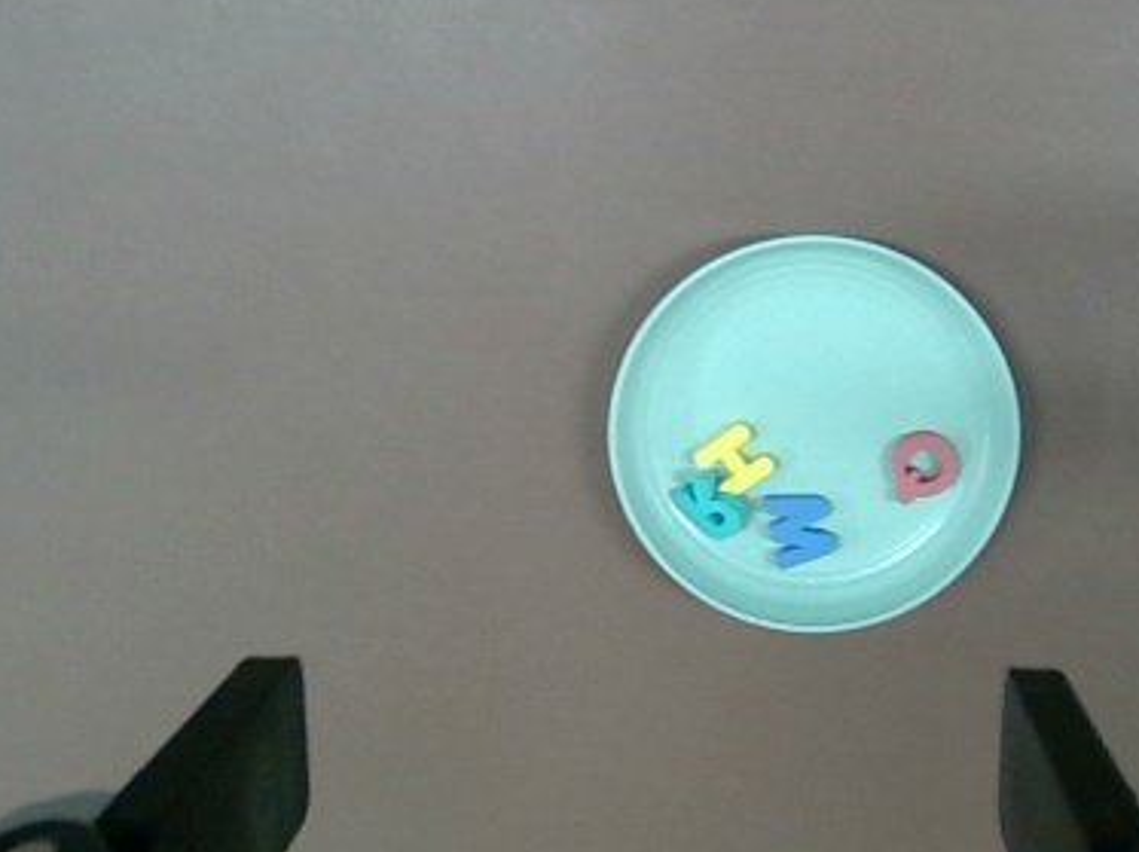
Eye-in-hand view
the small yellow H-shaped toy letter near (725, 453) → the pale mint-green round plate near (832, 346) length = 8 centimeters
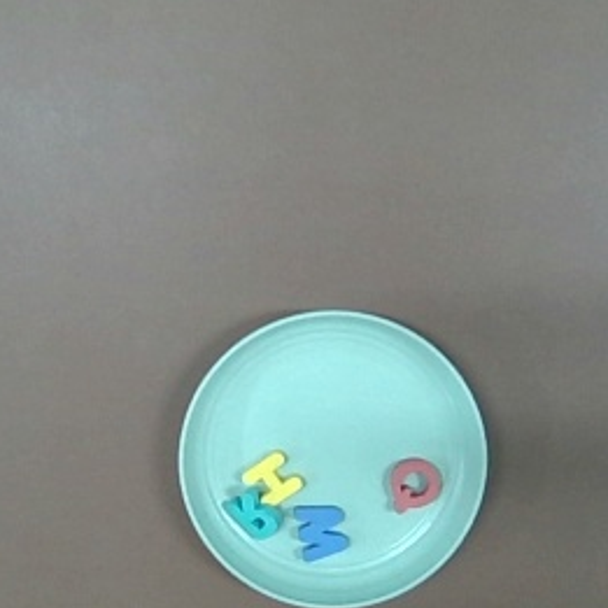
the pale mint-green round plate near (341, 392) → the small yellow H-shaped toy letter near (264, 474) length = 7 centimeters
